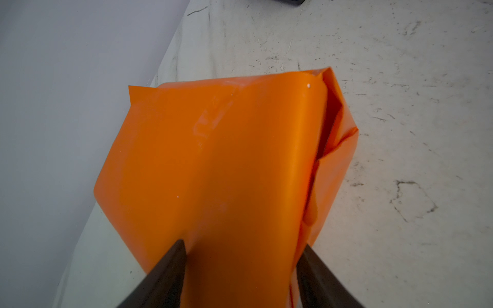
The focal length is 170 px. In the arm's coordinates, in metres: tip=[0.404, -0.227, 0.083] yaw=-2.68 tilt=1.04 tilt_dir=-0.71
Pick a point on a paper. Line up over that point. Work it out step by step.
Paper: at (226, 160)
Going straight down, the gripper lands at: (240, 252)
Offset right in the image ≈ 0.003 m
Offset up in the image ≈ 0.043 m
Image right, in the arm's axes = (cos(yaw), sin(yaw)) = (cos(-2.68), sin(-2.68)) = (-0.895, -0.445)
Image up, in the arm's axes = (-sin(yaw), cos(yaw)) = (0.445, -0.895)
Move = offset right × image right + offset up × image up = 0.003 × (-0.895, -0.445) + 0.043 × (0.445, -0.895) = (0.016, -0.040) m
New position = tip + move = (0.404, -0.227) + (0.016, -0.040) = (0.420, -0.267) m
Distance to move = √(0.016² + (-0.040)²) = 0.043 m
Lined up already (within 0.02 m)? 0.043 ≥ 0.02, so no
